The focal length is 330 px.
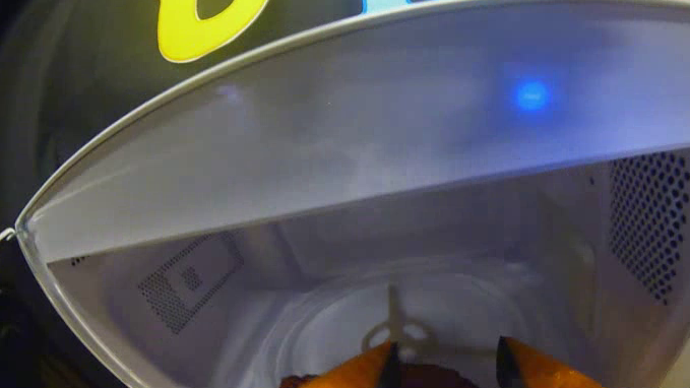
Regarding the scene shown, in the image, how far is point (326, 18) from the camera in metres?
0.438

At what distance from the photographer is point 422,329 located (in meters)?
0.229

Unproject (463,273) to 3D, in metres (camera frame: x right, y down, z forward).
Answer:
(0.102, 0.081, 0.270)

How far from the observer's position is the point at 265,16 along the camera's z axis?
1.508 ft

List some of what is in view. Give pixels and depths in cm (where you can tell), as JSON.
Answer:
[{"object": "round plate", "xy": [358, 322], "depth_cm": 26.0}, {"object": "smaller perforated panel", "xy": [188, 282]}, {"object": "small hub", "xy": [396, 332], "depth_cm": 23.5}, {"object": "perforated vent", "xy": [650, 225]}, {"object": "door", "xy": [7, 282]}, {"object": "blue glow", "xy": [531, 95]}]

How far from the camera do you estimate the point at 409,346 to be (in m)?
0.216

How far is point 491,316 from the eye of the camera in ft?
0.707

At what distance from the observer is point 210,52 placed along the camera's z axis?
0.498m

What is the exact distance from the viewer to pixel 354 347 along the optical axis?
0.234 meters

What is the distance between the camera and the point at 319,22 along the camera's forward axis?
44.2 cm

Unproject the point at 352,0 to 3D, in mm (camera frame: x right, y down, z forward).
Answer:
(-16, -327, 419)
